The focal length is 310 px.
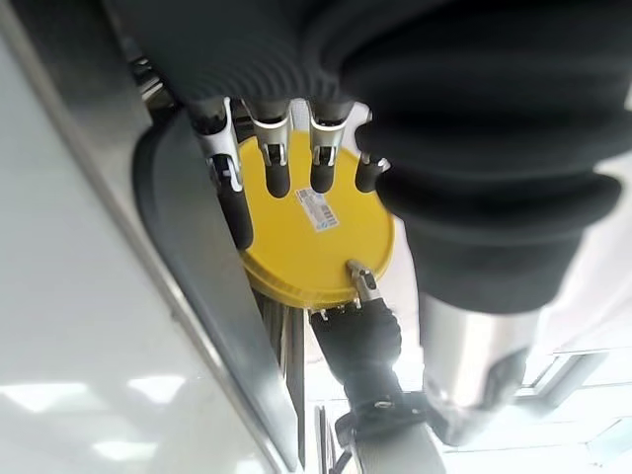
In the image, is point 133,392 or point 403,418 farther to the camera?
point 403,418

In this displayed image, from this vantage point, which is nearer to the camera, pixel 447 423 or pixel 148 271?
pixel 148 271

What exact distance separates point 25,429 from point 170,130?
0.074m

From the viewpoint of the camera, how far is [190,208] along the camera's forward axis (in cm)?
7.8

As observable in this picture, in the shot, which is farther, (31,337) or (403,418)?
(403,418)

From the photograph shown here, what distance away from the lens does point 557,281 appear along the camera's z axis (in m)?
0.063

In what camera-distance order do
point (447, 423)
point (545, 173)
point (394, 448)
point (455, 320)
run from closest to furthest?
point (545, 173)
point (455, 320)
point (447, 423)
point (394, 448)

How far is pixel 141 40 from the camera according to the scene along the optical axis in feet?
0.207

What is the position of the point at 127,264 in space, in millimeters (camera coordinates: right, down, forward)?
(-38, 2, 61)

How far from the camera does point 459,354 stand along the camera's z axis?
80 mm

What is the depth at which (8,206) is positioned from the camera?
0.047 m

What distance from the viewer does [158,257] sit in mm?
64

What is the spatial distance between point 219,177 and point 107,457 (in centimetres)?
9.6

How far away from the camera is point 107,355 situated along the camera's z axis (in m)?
0.069

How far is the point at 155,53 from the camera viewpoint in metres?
0.065

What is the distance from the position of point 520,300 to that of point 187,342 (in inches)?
3.09

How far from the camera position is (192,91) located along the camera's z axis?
75 millimetres

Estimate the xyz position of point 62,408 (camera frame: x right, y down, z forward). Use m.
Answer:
(-0.059, 0.035, 0.069)

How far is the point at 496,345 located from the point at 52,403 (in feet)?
0.336

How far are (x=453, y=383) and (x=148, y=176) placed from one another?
92mm

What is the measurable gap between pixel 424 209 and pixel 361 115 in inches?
21.92

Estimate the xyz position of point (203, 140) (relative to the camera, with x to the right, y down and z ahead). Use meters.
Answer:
(-0.041, -0.039, 0.107)

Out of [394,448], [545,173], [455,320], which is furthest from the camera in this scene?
[394,448]
